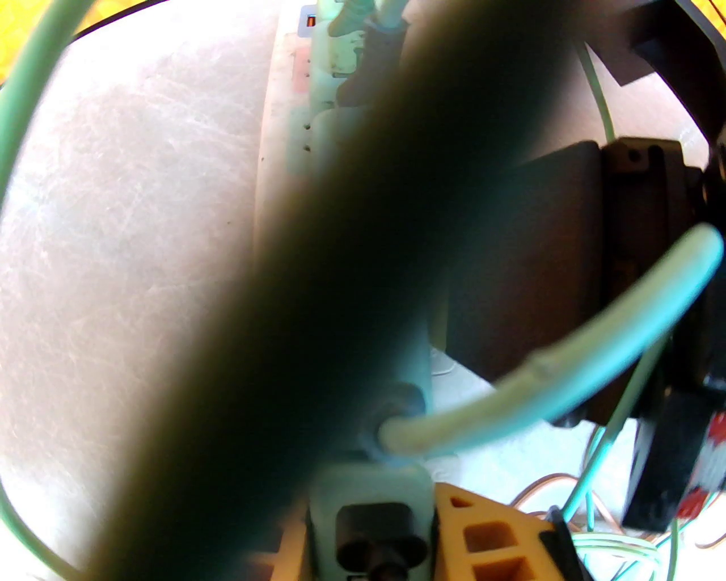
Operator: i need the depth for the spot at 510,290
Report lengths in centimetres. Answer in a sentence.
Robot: Measured from the camera, the spot at 510,290 is 7.5 centimetres away.
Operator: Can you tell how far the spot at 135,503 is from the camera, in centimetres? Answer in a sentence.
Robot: In camera coordinates, the spot at 135,503 has a depth of 13.3 centimetres.
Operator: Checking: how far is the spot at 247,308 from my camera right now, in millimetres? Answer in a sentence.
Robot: From the viewpoint of this photo, the spot at 247,308 is 152 millimetres away.
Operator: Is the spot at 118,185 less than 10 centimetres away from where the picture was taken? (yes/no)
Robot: No
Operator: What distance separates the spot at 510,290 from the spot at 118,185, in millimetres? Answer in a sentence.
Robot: The 3D distance between the spot at 510,290 and the spot at 118,185 comes to 190 millimetres.
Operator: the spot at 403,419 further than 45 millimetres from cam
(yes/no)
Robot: Yes
